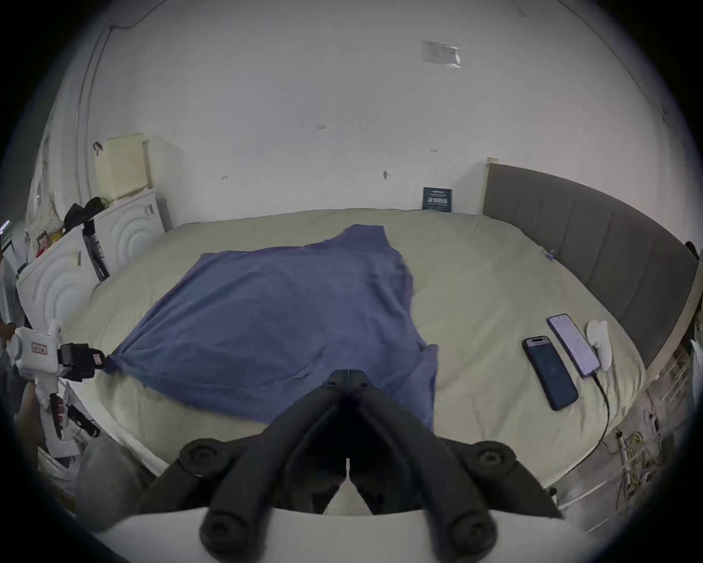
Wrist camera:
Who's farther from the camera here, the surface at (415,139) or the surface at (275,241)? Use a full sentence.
Ranking the surface at (415,139) and the surface at (275,241) by depth, the farther comes out as the surface at (415,139).
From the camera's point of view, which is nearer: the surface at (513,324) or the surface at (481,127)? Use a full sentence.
Comparing the surface at (513,324) with the surface at (481,127), the nearer to the camera is the surface at (513,324).
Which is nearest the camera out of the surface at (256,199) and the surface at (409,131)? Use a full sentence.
Measured from the camera, the closer of the surface at (256,199) and the surface at (409,131) is the surface at (409,131).
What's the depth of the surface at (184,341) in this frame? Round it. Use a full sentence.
The camera depth at the surface at (184,341) is 30 cm.
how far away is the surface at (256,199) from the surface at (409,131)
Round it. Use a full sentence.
The distance separating the surface at (409,131) and the surface at (256,199) is roughly 96 cm.
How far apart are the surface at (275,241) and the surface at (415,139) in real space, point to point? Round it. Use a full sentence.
In the real scene, the surface at (275,241) and the surface at (415,139) are separated by 89 cm, point to point.
